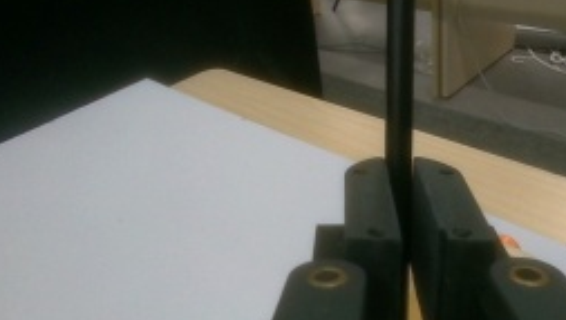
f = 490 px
What's the distance to the thin black rod near (399, 66) from the camera position?
Answer:
4 inches
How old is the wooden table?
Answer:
Can't tell from the photo.
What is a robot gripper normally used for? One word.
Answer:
Grasping
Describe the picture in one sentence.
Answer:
A dark gripper holds a thin black rod upright over a light wooden table partly covered by a large white sheet, with a grey floor and some cables in the background.
